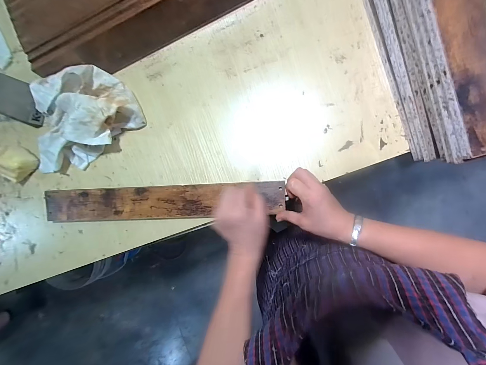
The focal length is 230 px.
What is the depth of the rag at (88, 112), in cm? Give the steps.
Opposite edges: (37, 110), (142, 110)
Actual size ≈ 18.5 cm
Size in pixels = 142 - 37 = 105 px
Depth = focal length × actual size / size in pixels = 230 × 18.5 / 105 = 40.5 cm
